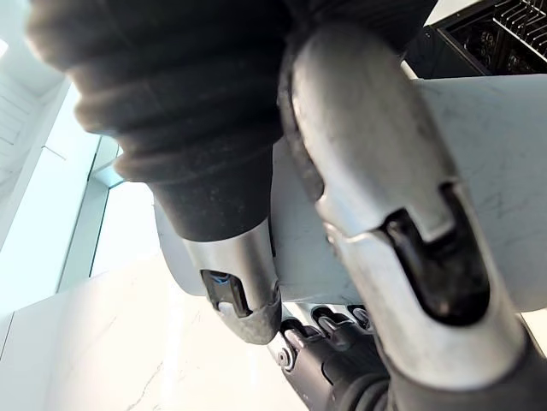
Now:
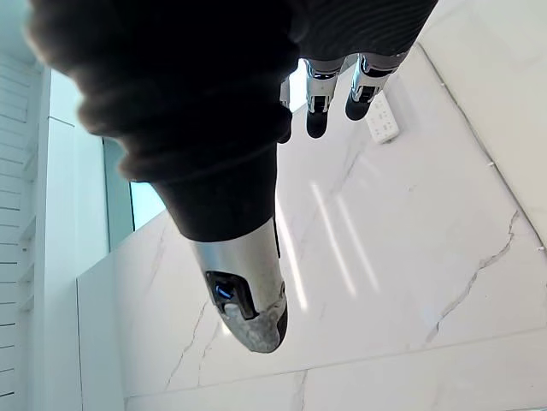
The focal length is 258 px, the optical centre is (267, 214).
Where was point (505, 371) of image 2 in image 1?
out of view
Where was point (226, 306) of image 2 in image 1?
on the gripper
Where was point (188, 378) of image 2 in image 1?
out of view
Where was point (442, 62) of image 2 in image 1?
hidden
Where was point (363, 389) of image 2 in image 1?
out of view
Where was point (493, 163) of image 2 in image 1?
hidden
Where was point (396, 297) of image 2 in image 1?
hidden
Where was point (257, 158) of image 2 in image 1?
on the gripper
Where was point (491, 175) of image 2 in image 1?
hidden
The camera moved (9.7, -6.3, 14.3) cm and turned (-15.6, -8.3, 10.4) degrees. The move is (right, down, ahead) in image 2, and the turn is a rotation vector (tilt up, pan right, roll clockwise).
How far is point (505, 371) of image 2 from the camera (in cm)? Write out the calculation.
Match in image 1: out of view, so can't triangulate
Estimated depth ≈ 49.7 cm
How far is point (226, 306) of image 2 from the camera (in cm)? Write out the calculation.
Match in image 1: it moves with the camera, so can't triangulate
Estimated depth ≈ 8.2 cm
